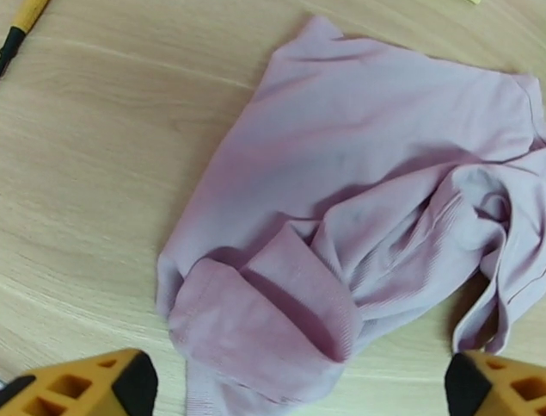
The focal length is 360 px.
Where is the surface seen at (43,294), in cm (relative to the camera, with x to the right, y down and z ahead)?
(-16.2, 6.1, 20.7)

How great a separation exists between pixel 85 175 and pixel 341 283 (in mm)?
185

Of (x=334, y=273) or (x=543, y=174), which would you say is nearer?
(x=334, y=273)

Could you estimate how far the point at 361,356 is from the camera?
24.2cm

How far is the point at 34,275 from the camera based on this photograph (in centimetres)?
20.7

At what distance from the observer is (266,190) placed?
0.239m

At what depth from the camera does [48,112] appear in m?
0.216

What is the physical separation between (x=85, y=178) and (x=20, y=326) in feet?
0.407

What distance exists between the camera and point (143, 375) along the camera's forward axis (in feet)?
0.289

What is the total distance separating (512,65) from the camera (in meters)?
0.292

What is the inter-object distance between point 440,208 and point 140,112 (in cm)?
21.9

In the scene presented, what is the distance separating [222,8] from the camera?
0.796 ft

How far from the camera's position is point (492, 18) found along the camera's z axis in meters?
0.293

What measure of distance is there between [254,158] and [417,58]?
16.5 centimetres

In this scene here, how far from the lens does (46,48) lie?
21.7cm

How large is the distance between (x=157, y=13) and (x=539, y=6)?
1.545 feet

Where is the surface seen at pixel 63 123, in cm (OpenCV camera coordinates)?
(-15.0, -5.8, 21.8)

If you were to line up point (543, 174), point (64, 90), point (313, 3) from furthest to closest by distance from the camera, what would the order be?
point (543, 174) → point (313, 3) → point (64, 90)

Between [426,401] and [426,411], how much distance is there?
11 millimetres

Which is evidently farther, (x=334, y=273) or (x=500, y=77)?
(x=500, y=77)

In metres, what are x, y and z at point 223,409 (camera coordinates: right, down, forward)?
(-0.037, 0.141, 0.222)

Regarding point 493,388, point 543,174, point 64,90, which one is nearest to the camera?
point 493,388

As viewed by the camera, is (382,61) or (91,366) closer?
(91,366)
